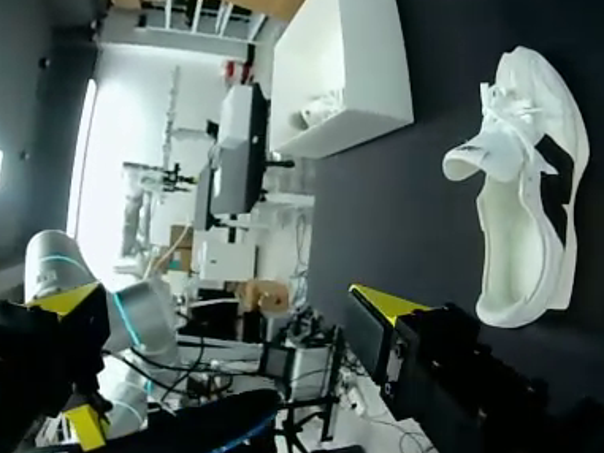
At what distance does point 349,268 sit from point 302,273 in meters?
2.11

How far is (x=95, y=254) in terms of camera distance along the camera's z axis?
4014 mm

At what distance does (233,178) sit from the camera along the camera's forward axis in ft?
6.33

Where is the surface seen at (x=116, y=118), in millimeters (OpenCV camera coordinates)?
(-2613, -1512, 4058)

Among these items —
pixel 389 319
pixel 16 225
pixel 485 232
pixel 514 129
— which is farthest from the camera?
pixel 16 225

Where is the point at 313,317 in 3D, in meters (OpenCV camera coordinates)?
(0.091, 0.615, 2.219)

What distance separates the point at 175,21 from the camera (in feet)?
13.31

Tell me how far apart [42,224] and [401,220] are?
15.600 ft

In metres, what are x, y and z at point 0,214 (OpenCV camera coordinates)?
(-3.658, 0.018, 2.916)

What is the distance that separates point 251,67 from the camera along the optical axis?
4701 millimetres

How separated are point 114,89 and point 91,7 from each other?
1374 mm

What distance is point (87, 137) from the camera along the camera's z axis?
152.54 inches

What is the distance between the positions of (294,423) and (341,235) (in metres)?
2.09

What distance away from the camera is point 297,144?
727 millimetres

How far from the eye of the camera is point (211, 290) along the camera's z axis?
4.45 m

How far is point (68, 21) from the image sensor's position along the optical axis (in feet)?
11.07

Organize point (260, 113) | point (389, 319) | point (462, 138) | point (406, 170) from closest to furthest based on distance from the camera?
point (389, 319) < point (462, 138) < point (406, 170) < point (260, 113)

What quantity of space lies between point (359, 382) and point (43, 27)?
5.31 m

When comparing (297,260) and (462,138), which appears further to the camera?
(297,260)

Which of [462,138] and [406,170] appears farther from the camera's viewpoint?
[406,170]

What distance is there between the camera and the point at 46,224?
11.894ft

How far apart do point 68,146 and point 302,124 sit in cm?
436.1

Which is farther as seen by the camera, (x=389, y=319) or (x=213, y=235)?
(x=213, y=235)
